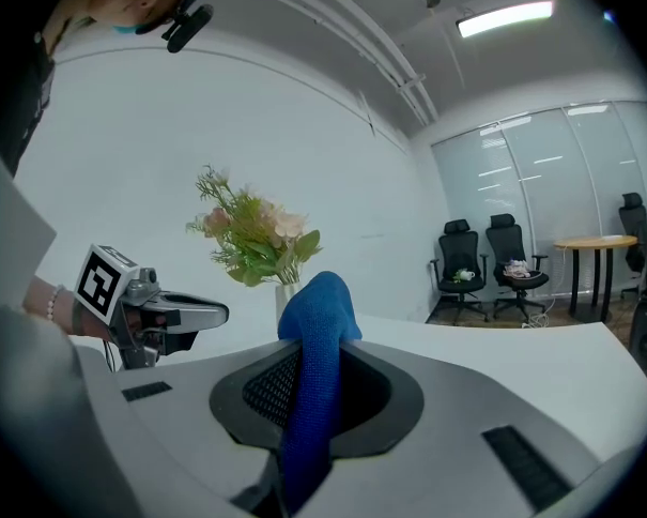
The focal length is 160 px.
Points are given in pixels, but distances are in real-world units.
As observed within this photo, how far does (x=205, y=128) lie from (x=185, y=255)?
1.541 feet

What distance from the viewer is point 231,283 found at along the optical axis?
19.05 inches

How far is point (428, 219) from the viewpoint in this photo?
5.978ft

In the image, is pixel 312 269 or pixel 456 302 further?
pixel 456 302

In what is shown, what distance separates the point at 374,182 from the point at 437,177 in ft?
4.734

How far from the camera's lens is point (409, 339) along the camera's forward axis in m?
0.355

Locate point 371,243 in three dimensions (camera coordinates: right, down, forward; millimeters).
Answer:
(303, -97, 982)

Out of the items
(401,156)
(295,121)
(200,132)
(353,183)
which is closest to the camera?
(200,132)

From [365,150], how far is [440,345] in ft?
4.192

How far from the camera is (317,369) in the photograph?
0.074m

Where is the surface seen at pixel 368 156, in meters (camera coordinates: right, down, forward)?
(0.338, -0.777, 1.070)

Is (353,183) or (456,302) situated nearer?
(353,183)

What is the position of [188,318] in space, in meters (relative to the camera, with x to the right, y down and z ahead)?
(-0.148, 0.066, 0.142)

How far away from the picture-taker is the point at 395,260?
1.166 metres

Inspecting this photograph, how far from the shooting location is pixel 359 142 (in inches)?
40.15

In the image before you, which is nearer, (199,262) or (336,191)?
(199,262)

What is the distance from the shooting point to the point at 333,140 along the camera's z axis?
0.843 meters

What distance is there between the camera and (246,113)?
514 mm

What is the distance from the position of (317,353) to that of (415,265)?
1.621m

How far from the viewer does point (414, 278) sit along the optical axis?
1.389 meters

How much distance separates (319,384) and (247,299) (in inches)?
20.36

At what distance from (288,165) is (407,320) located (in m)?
1.448

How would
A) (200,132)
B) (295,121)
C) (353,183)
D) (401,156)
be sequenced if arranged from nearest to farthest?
1. (200,132)
2. (295,121)
3. (353,183)
4. (401,156)
